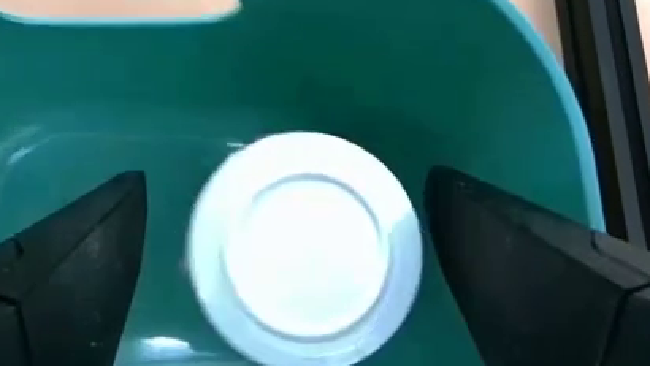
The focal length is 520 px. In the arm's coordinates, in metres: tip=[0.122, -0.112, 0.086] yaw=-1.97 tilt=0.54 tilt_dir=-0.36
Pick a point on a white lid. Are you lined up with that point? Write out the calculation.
White lid: pixel (341, 205)
Where the gripper would land: (300, 197)
Error right in the picture ≈ 0.006 m
Error up in the picture ≈ -0.002 m
Picture right, in the arm's axes = (cos(yaw), sin(yaw)) = (cos(-1.97), sin(-1.97)) = (-0.389, -0.921)
Picture up, in the arm's axes = (-sin(yaw), cos(yaw)) = (0.921, -0.389)
Move = error right * picture right + error up * picture up = 0.006 * (-0.389, -0.921) + (-0.002) * (0.921, -0.389) = (-0.004, -0.005) m
Target = tip + move = (0.122, -0.112) + (-0.004, -0.005) = (0.118, -0.117) m
Length of the move = sqrt((-0.004)^2 + (-0.005)^2) = 0.006 m
Lined up (within 0.02 m)? 0.006 < 0.02, so yes
